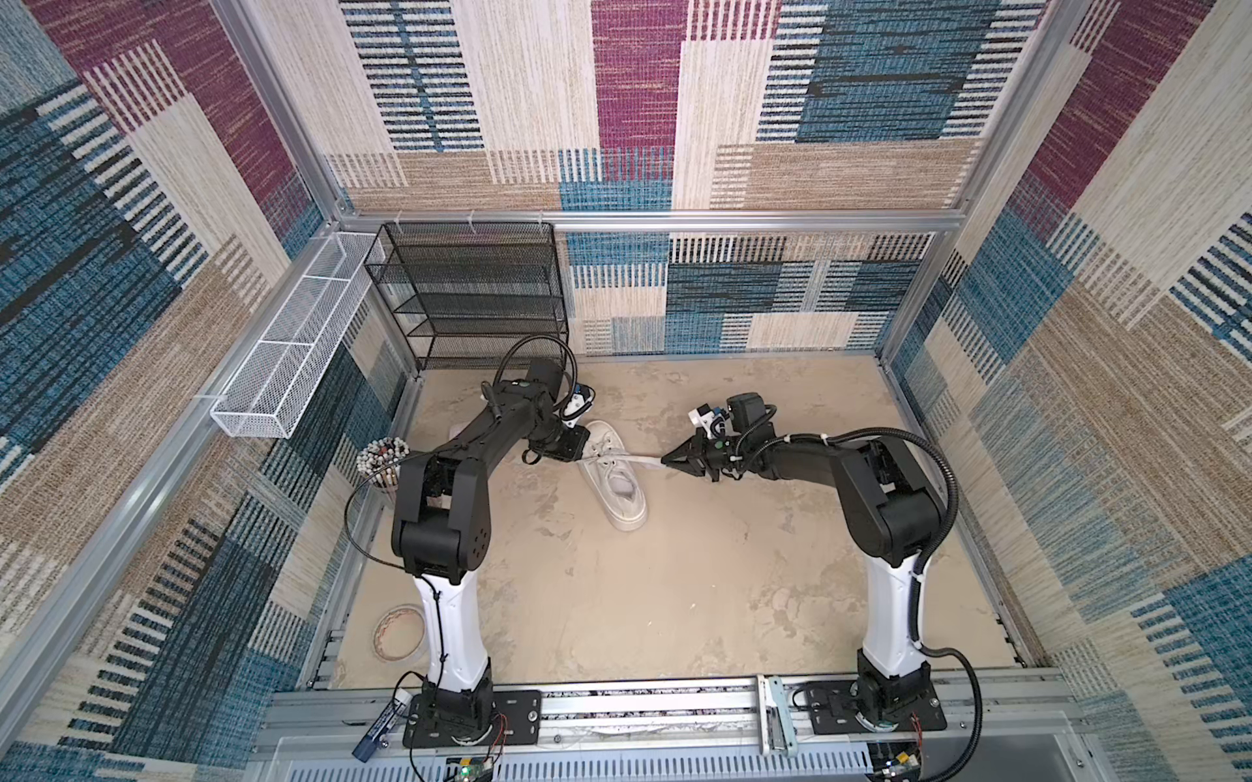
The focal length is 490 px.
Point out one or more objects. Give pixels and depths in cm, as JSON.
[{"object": "white wire mesh tray", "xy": [287, 364], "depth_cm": 75.0}, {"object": "aluminium base rail", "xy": [734, 731], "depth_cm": 74.0}, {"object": "black mesh shelf rack", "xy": [465, 296], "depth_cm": 111.9}, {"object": "clear tape roll", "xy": [400, 628], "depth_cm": 83.1}]
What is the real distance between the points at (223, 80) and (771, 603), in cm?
115.5
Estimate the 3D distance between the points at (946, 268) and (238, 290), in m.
1.275
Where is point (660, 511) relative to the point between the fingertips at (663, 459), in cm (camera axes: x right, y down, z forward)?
-0.6, 10.2, -0.1
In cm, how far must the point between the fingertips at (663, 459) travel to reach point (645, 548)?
17.1
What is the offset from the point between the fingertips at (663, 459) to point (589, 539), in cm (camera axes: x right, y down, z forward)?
-14.2, 14.9, -3.1
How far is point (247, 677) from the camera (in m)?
0.726
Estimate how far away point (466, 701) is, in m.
0.636
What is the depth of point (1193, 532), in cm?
58.6
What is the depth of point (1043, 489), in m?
0.801
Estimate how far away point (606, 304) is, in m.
1.144
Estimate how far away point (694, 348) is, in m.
1.258
